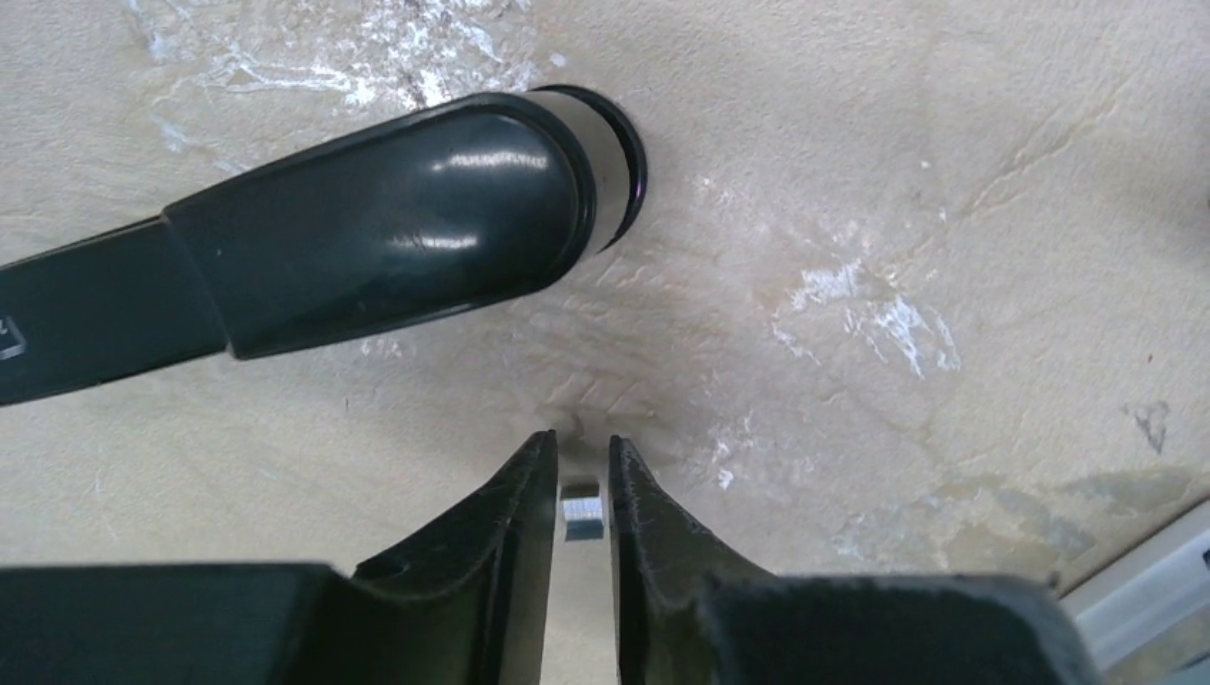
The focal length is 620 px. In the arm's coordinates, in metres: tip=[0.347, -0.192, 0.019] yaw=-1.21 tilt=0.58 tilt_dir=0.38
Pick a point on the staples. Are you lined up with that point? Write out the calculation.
Staples: pixel (581, 511)
Where the gripper would land: (583, 436)
Offset right in the image ≈ 0.000 m
Offset up in the image ≈ -0.019 m
Image right, in the arm's axes = (cos(yaw), sin(yaw)) = (cos(-1.21), sin(-1.21)) = (0.353, -0.936)
Image up, in the arm's axes = (-sin(yaw), cos(yaw)) = (0.936, 0.353)
Move = offset right * image right + offset up * image up = 0.000 * (0.353, -0.936) + (-0.019) * (0.936, 0.353) = (-0.018, -0.007) m
Target = tip + move = (0.347, -0.192) + (-0.018, -0.007) = (0.329, -0.199) m
Distance to move = sqrt((-0.018)^2 + (-0.007)^2) = 0.019 m
Lined up (within 0.02 m)? 0.019 < 0.02, so yes
